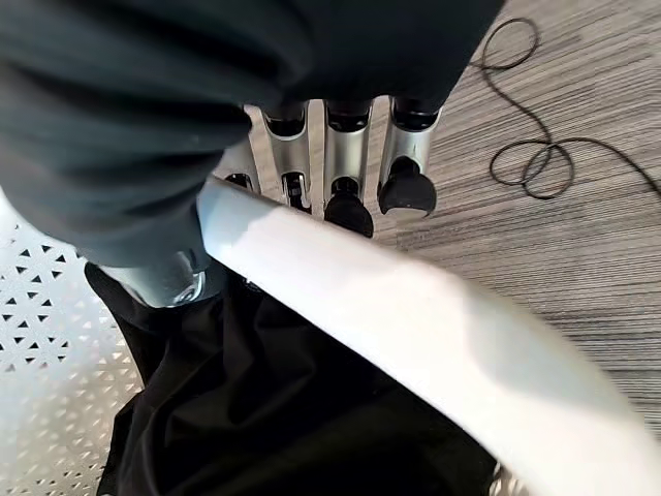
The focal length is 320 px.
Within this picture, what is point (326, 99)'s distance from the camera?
3.12 inches

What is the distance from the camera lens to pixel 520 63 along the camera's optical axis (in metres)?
0.585

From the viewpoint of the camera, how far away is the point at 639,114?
489 mm

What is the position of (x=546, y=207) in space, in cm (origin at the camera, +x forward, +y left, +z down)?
(56.5, -40.1, -9.7)

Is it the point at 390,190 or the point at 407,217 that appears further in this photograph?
the point at 407,217

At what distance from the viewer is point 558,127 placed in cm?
55.1

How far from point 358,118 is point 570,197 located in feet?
1.976

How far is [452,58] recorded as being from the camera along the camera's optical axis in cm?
7.4

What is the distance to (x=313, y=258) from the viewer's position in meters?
0.071

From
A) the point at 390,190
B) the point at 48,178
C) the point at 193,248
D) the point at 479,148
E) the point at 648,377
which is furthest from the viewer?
the point at 479,148

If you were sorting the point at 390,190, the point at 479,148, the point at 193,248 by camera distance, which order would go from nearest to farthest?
the point at 193,248 → the point at 390,190 → the point at 479,148

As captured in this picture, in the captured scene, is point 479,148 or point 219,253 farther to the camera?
point 479,148

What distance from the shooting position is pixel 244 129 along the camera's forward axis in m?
0.061

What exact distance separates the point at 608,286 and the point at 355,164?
0.590 m

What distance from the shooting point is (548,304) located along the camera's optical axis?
1.828ft

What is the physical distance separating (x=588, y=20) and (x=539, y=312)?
49.6 cm

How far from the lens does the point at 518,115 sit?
58.9 cm

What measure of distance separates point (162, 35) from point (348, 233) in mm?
49

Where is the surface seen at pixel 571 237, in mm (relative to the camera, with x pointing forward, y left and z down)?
(544, -427, -44)

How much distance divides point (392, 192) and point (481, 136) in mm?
605

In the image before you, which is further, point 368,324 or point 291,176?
point 291,176

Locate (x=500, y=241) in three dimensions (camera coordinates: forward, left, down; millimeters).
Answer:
(602, -341, -41)
